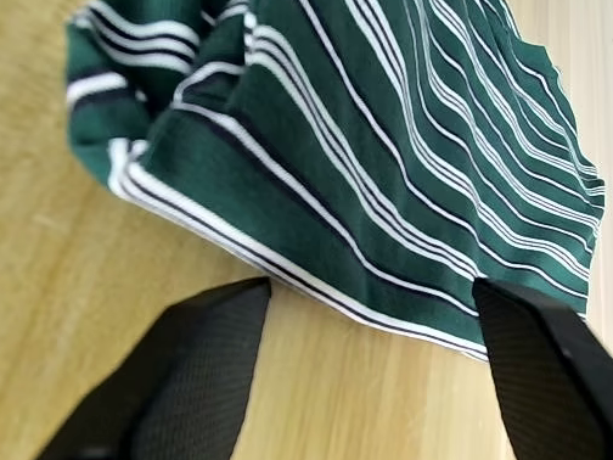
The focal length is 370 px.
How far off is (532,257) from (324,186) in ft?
0.56

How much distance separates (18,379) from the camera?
0.286 ft

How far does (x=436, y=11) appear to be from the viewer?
19.2cm

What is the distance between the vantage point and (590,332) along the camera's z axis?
0.06m

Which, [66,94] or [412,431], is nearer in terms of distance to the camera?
[66,94]

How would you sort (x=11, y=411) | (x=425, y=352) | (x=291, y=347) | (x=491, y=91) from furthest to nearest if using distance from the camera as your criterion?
1. (x=491, y=91)
2. (x=425, y=352)
3. (x=291, y=347)
4. (x=11, y=411)

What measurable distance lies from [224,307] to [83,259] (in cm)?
4.4

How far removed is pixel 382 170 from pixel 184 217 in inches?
3.06

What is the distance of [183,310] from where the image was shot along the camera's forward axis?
0.239ft

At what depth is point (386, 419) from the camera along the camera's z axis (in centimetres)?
13.7

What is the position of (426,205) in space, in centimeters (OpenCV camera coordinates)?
(5.2, -1.1, 15.6)

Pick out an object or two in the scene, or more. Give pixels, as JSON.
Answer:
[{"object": "shirt", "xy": [378, 118]}]

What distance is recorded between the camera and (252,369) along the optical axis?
8.6cm

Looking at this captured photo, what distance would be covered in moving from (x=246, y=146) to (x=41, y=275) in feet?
0.19

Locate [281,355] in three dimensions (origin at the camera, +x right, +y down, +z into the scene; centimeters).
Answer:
(-0.8, 4.0, 11.4)

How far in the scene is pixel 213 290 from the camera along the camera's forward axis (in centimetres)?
8.2

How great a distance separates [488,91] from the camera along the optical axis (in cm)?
22.4

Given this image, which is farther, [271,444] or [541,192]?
[541,192]
